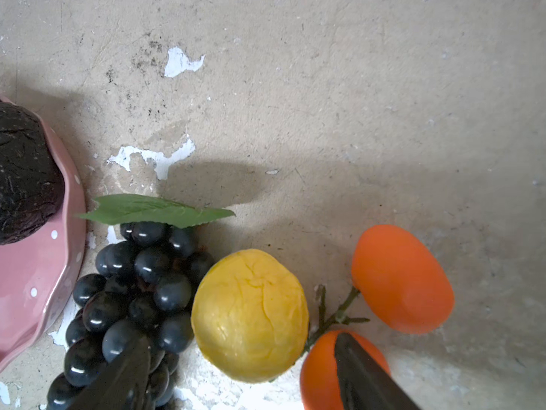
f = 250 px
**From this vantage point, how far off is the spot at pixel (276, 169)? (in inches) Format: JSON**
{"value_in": 6.2}

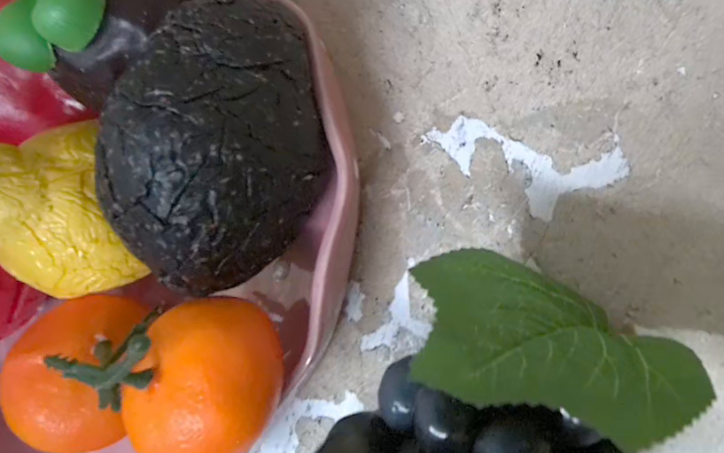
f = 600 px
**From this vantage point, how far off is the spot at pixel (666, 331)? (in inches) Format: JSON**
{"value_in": 6.2}

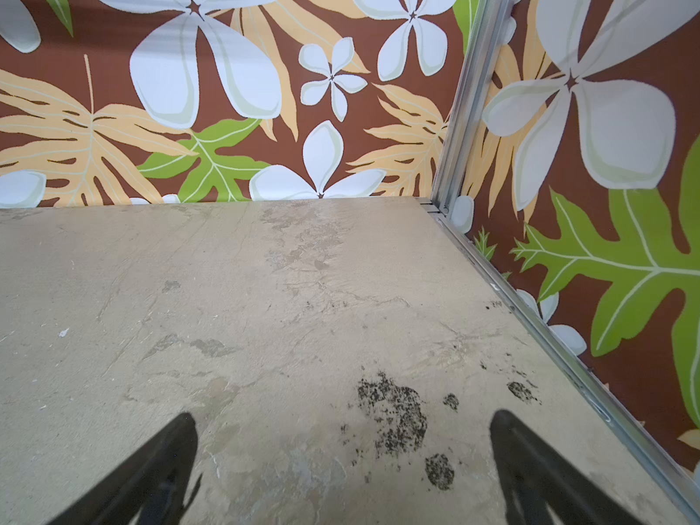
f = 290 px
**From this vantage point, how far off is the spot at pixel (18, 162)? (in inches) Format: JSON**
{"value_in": 15.1}

